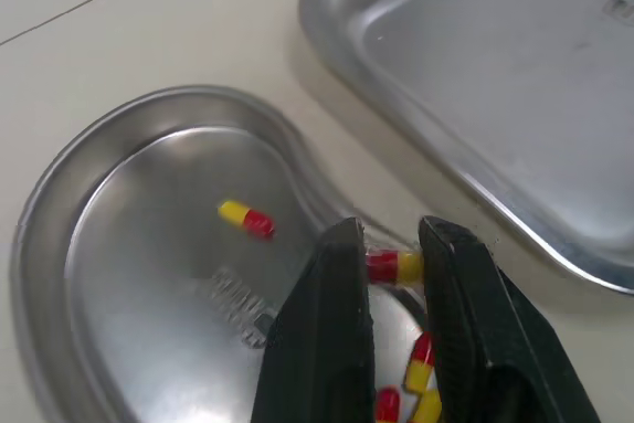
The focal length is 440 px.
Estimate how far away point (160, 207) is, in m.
0.177
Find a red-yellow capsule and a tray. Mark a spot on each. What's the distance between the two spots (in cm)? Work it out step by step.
Red-yellow capsule: at (251, 220), depth ≈ 16.9 cm
Tray: at (148, 300), depth ≈ 16.0 cm
Gap in the image plane ≈ 4.7 cm
Depth gap = 16.9 − 16.0 = 0.9 cm
Straight-line distance = √(gap in the image plane² + depth gap²) = √(4.7² + 0.9²) = 4.8 cm
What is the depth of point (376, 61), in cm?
21.2
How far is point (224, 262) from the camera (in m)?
0.166
